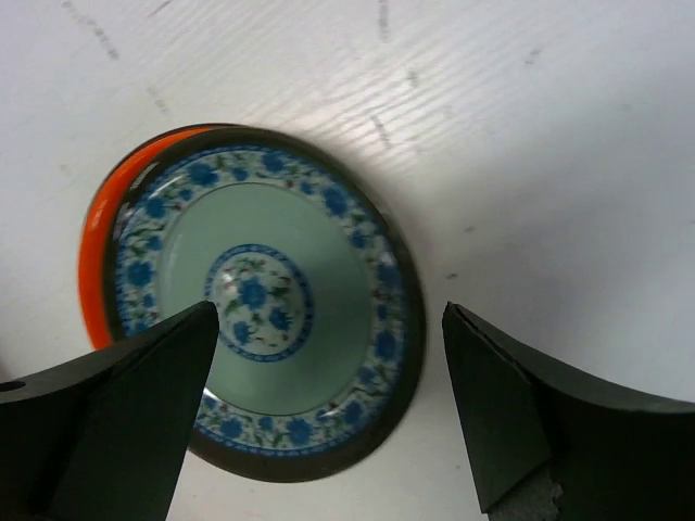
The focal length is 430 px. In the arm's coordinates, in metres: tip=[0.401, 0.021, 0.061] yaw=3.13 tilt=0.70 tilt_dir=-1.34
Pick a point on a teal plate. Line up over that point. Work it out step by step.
Teal plate: pixel (272, 326)
Where the gripper would land: (347, 292)
Error right in the image ≈ -0.035 m
Error up in the image ≈ -0.018 m
Image right, in the arm's axes = (cos(yaw), sin(yaw)) = (cos(3.13), sin(3.13)) = (-1.000, 0.012)
Image up, in the arm's axes = (-sin(yaw), cos(yaw)) = (-0.012, -1.000)
Move = error right × image right + error up × image up = -0.035 × (-1.000, 0.012) + (-0.018) × (-0.012, -1.000) = (0.035, 0.018) m
Goal = tip + move = (0.401, 0.021) + (0.035, 0.018) = (0.436, 0.039) m
Distance to move = √(0.035² + 0.018²) = 0.039 m
Lined up already (within 0.02 m)? 0.039 ≥ 0.02, so no
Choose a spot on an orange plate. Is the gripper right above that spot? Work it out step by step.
Orange plate: pixel (100, 244)
Where the gripper would land: (347, 292)
Error right in the image ≈ -0.114 m
Error up in the image ≈ 0.017 m
Image right, in the arm's axes = (cos(yaw), sin(yaw)) = (cos(3.13), sin(3.13)) = (-1.000, 0.012)
Image up, in the arm's axes = (-sin(yaw), cos(yaw)) = (-0.012, -1.000)
Move = error right × image right + error up × image up = -0.114 × (-1.000, 0.012) + 0.017 × (-0.012, -1.000) = (0.114, -0.018) m
Goal = tip + move = (0.401, 0.021) + (0.114, -0.018) = (0.515, 0.003) m
Distance to move = √(0.114² + (-0.018)²) = 0.115 m
Lined up (within 0.02 m)? 0.115 ≥ 0.02, so no
